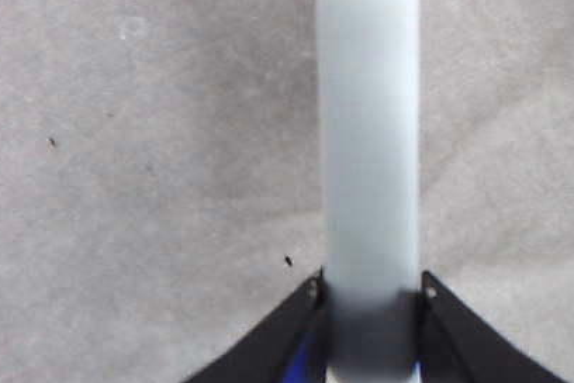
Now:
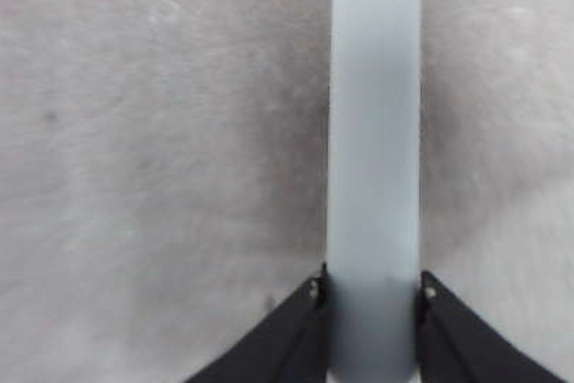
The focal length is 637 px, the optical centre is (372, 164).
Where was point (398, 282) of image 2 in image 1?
moved
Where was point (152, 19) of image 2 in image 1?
[122, 35]
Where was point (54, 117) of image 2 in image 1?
[54, 142]
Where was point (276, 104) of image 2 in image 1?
[253, 91]
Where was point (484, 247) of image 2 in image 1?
[459, 177]
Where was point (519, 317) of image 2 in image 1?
[500, 229]
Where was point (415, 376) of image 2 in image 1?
moved
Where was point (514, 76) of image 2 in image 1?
[455, 26]
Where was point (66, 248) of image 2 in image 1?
[96, 254]
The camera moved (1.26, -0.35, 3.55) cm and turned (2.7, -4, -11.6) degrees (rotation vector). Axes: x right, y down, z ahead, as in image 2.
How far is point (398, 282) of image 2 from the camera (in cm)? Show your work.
Match in image 1: it moved, so can't triangulate
Depth by eye: about 11.5 cm
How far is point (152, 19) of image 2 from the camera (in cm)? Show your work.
Match in image 1: (122, 35)
Lens distortion: small
Corrected for the turn = (122, 35) rotated by (-2.7, 4, 11.6) degrees = (201, 27)
Parallax in x = 201 - 152 = 49 px
Pixels from centre = 201 - 372 = -171 px
Depth = (focal length * move right - pixels from centre * move ahead) / parallax = (637 * 1.26 - (-171) * 3.55) / 49 = (802.62 - (-607.05)) / 49 = 1409.67 / 49 = 28.8 cm
